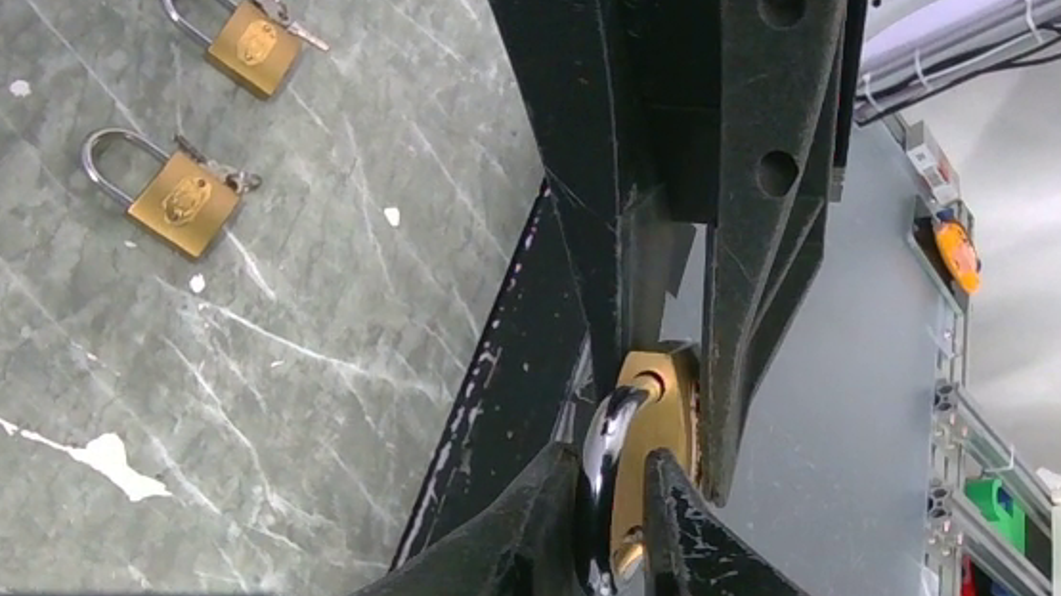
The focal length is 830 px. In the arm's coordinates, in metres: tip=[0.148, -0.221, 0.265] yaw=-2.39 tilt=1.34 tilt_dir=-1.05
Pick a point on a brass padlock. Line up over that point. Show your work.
Brass padlock: pixel (188, 199)
Where the gripper would land: (167, 566)
Error right in the image: about -0.025 m (measured in the arm's xy plane; from this camera angle, the point appears right of the landing spot)
Error up in the image: about 0.146 m
Image right, in the arm's axes = (cos(yaw), sin(yaw)) = (cos(-2.39), sin(-2.39)) = (-0.731, -0.683)
Image up, in the arm's axes = (-sin(yaw), cos(yaw)) = (0.683, -0.731)
Move = error right * image right + error up * image up = -0.025 * (-0.731, -0.683) + 0.146 * (0.683, -0.731) = (0.118, -0.090) m
New position = tip + move = (0.148, -0.221) + (0.118, -0.090) = (0.266, -0.311) m
Distance to move = sqrt(0.118^2 + (-0.090)^2) = 0.148 m
Lined up before moving (within 0.02 m)? 0.148 >= 0.02, so no
